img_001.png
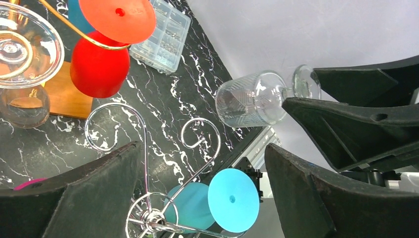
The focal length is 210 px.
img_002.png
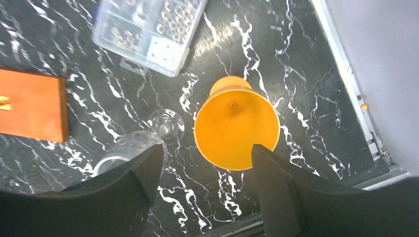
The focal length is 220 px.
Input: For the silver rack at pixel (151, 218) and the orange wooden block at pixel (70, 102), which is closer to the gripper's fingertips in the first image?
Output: The silver rack
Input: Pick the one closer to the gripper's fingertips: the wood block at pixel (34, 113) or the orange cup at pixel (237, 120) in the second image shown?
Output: The orange cup
